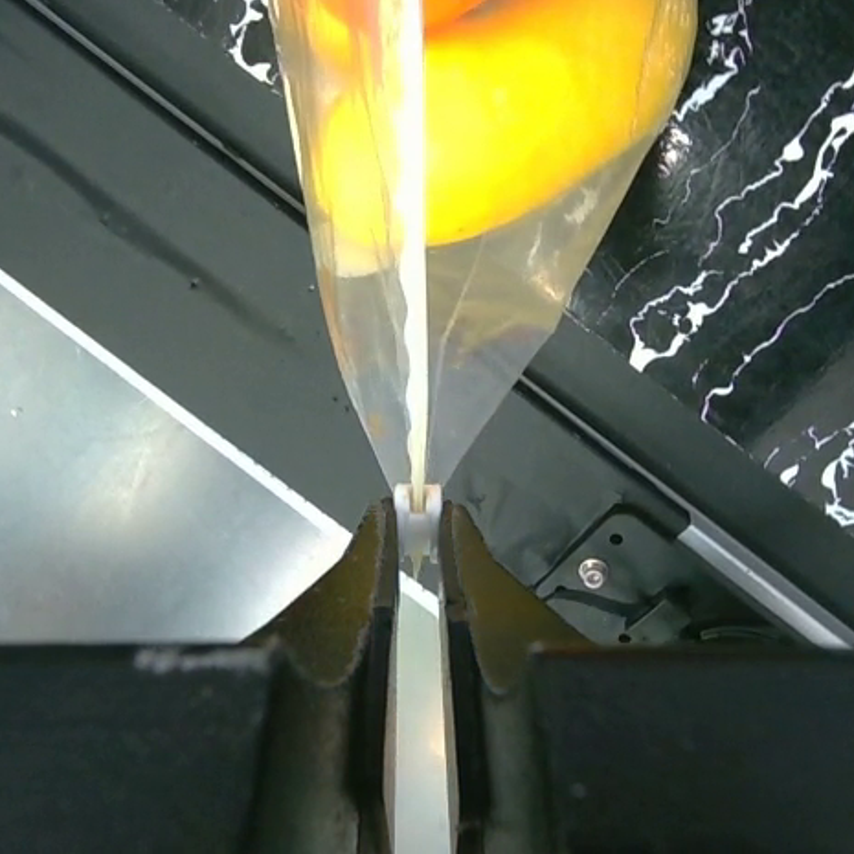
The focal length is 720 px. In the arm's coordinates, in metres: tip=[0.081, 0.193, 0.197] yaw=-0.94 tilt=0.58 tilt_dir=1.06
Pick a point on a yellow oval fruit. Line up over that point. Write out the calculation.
Yellow oval fruit: at (559, 76)
Spot straight below the gripper: (421, 516)
Offset right in the picture ~ 0.014 m
Offset up in the picture ~ 0.091 m
Picture right, in the arm's axes = (cos(yaw), sin(yaw)) = (cos(-0.94), sin(-0.94)) = (0.590, -0.808)
Picture up, in the arm's axes = (-sin(yaw), cos(yaw)) = (0.808, 0.590)
Move = offset right * picture right + offset up * picture up = 0.014 * (0.590, -0.808) + 0.091 * (0.808, 0.590) = (0.082, 0.042) m
New position = tip + move = (0.081, 0.193) + (0.082, 0.042) = (0.163, 0.235) m
Length of the move = sqrt(0.082**2 + 0.042**2) = 0.092 m
Lined up before the move (within 0.02 m)? 0.092 >= 0.02, so no
